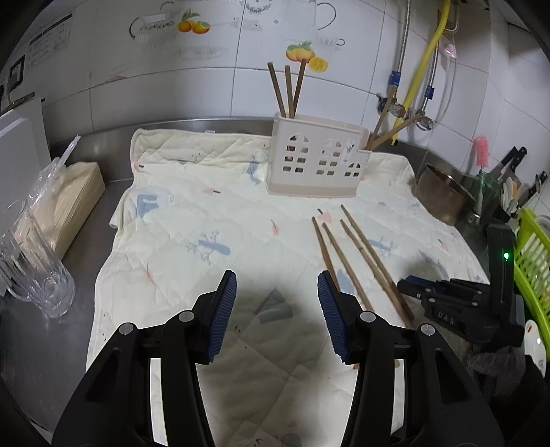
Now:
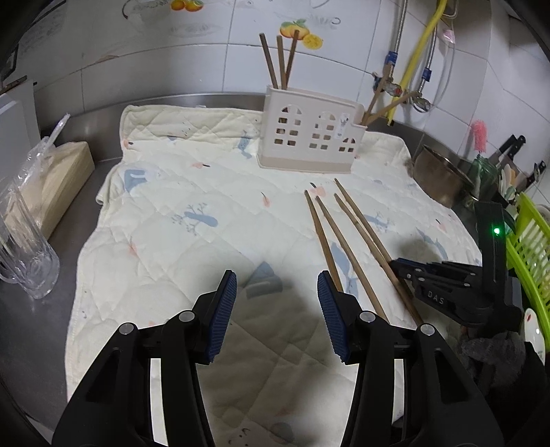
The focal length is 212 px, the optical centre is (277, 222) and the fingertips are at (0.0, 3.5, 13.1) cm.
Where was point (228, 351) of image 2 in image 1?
[243, 371]
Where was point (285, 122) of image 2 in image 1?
[293, 150]
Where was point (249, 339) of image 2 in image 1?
[262, 360]
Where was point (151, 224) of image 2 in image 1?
[166, 252]
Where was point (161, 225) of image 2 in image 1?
[176, 253]
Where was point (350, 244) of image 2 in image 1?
[355, 270]
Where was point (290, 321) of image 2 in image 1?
[299, 344]
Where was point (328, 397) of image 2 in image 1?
[333, 411]
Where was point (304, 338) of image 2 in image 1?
[312, 359]
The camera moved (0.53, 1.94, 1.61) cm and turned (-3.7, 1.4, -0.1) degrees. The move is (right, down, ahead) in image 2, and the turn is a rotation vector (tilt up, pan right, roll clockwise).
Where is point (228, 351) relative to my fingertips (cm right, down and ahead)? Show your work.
Same point in image 1: (243, 371)
Lens distortion: large, but it mostly cancels out here
Without the rotation = (243, 371) rotated by (3.7, -1.4, 0.1) degrees = (239, 352)
Shift in x = 239 - 228 = 11 px
Pixels from centre = 239 - 277 = -38 px
Depth = (focal length × move right - pixels from centre × move ahead) / shift = (212 × 0.53 - (-38) × 1.61) / 11 = (112.36 - (-61.18)) / 11 = 173.54 / 11 = 15.8 cm
Right of the camera ≈ -4.3 cm
Down from the camera ≈ 11.4 cm
Offset = (right, down, depth) - fingertips = (-4.3, 11.4, 15.8) - (0.0, 3.5, 13.1) = (-4.3, 7.9, 2.7) cm
Would the fingertips close on that exact spot? no
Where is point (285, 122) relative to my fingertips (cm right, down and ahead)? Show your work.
Same point in image 1: (293, 150)
Lens distortion: too large to triangulate
Depth by eye ≈ 31.6 cm
Right of the camera ≈ 1.3 cm
Down from the camera ≈ -16.0 cm
Offset = (right, down, depth) - fingertips = (1.3, -16.0, 31.6) - (0.0, 3.5, 13.1) = (1.3, -19.5, 18.5) cm
Would the fingertips close on that exact spot? no
